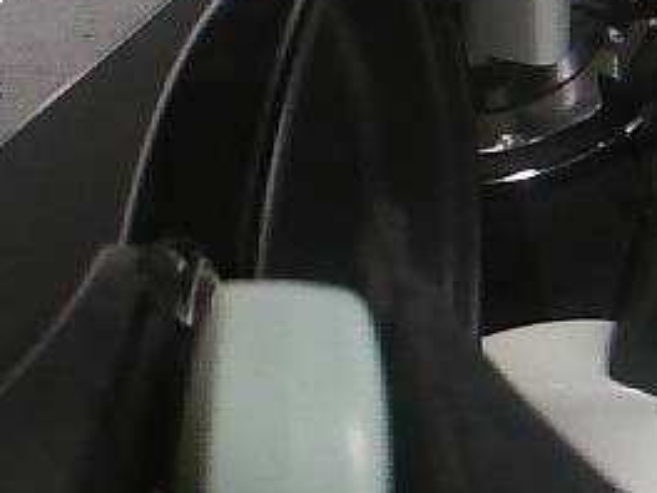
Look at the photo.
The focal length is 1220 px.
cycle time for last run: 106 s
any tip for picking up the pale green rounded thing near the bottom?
Grip it gently by its two sides and avoid squeezing hard, since its material isn't clear.
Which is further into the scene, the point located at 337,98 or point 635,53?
Point 635,53.
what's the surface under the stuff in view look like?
Dark, almost black surface
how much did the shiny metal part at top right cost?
Can't tell from the photo
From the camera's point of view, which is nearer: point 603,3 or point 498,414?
Point 498,414.
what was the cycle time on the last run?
The last run's cycle time was 106 s.
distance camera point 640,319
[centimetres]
About 33 centimetres.
